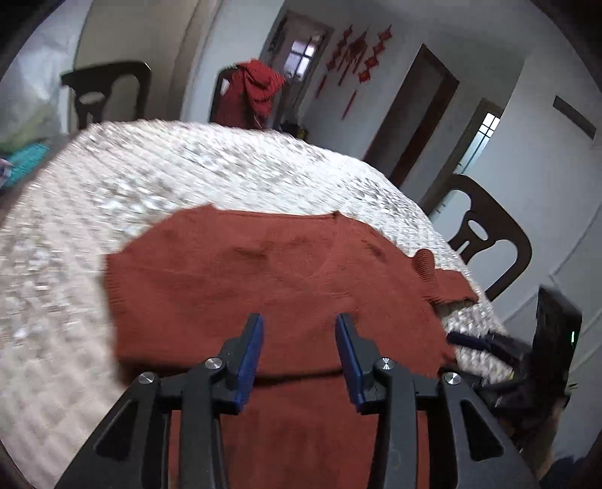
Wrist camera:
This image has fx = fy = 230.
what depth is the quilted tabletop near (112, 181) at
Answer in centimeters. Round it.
Depth: 25 centimeters.

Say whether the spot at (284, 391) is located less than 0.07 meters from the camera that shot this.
No.

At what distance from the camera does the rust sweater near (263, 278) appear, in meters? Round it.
0.22 meters, roughly.

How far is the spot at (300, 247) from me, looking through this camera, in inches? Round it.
Close to 11 inches.

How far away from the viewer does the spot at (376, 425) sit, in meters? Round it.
About 0.15 meters from the camera.

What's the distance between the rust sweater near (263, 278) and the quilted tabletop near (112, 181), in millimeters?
approx 273 millimeters

